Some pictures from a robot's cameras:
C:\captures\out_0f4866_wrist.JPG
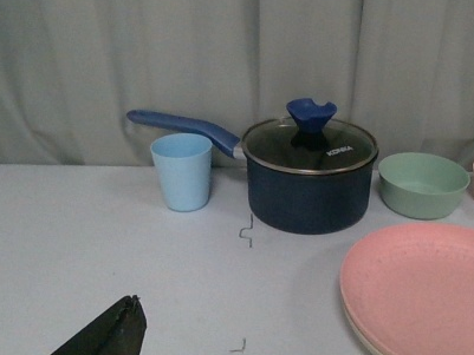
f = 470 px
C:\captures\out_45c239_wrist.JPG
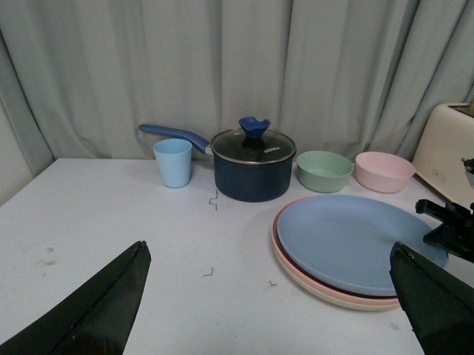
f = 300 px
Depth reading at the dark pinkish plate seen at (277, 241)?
From where the picture was taken, the dark pinkish plate seen at (277, 241) is about 44 centimetres away.

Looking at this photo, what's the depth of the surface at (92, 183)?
The photo places the surface at (92, 183) at a depth of 62 centimetres.

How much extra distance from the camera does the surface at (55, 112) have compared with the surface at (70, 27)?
The front-to-back separation from the surface at (70, 27) back to the surface at (55, 112) is 9 centimetres.

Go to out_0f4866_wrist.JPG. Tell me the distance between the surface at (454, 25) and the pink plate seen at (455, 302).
Measured in 3D, the distance from the surface at (454, 25) to the pink plate seen at (455, 302) is 35 centimetres.

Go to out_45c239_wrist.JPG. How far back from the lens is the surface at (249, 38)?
The estimated depth of the surface at (249, 38) from the camera is 55 centimetres.

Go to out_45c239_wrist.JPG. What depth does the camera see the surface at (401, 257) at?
The surface at (401, 257) sits 9 centimetres from the camera.

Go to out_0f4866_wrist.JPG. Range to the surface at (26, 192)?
The surface at (26, 192) appears at a camera distance of 69 centimetres.

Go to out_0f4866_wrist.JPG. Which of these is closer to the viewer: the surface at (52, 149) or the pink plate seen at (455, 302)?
Comparing how far the surface at (52, 149) and the pink plate seen at (455, 302) are from the camera, the nearer is the pink plate seen at (455, 302).

